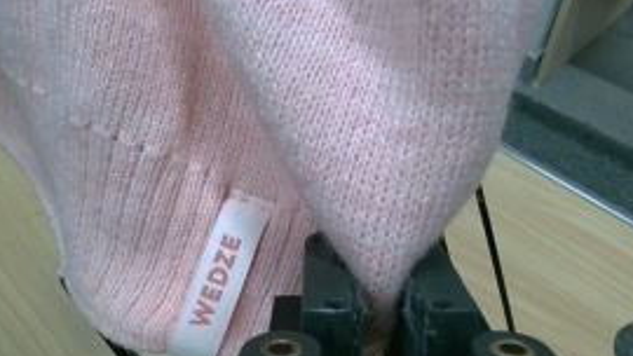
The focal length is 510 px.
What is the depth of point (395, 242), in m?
0.090
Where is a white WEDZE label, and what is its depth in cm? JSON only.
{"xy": [233, 240], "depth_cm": 12.3}
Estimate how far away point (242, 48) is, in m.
0.088
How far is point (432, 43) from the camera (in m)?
0.079
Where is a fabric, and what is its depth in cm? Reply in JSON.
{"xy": [174, 78], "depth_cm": 10.9}
